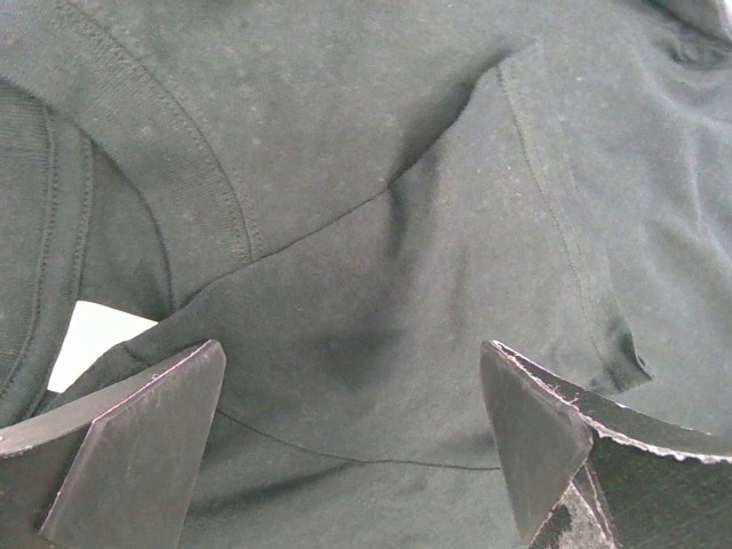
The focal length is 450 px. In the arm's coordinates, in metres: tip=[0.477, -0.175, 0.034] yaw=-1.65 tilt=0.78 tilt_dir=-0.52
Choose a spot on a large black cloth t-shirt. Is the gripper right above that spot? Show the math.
Large black cloth t-shirt: pixel (347, 191)
Where the gripper would land: (333, 339)
Offset right in the picture ≈ 0.007 m
Offset up in the picture ≈ 0.054 m
Picture right, in the arm's axes = (cos(yaw), sin(yaw)) = (cos(-1.65), sin(-1.65)) = (-0.079, -0.997)
Picture up, in the arm's axes = (-sin(yaw), cos(yaw)) = (0.997, -0.079)
Move = offset right · picture right + offset up · picture up = 0.007 · (-0.079, -0.997) + 0.054 · (0.997, -0.079) = (0.053, -0.011) m
Target = tip + move = (0.477, -0.175) + (0.053, -0.011) = (0.530, -0.186) m
Distance to move = √(0.053² + (-0.011)²) = 0.054 m
Lined up (within 0.02 m)? 0.054 ≥ 0.02, so no
